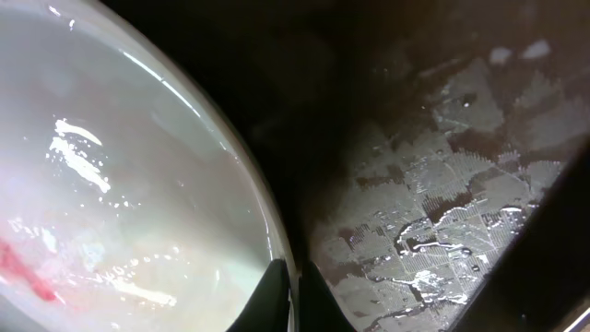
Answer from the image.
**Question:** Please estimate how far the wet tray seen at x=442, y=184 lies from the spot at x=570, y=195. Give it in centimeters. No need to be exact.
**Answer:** 3

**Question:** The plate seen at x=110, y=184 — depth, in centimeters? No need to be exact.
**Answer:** 10

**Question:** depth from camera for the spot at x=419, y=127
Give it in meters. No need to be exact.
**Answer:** 0.08

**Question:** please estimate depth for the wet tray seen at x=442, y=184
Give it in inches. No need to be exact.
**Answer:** 3

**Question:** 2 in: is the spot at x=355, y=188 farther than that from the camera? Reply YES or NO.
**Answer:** YES

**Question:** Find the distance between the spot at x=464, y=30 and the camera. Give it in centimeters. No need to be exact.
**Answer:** 7

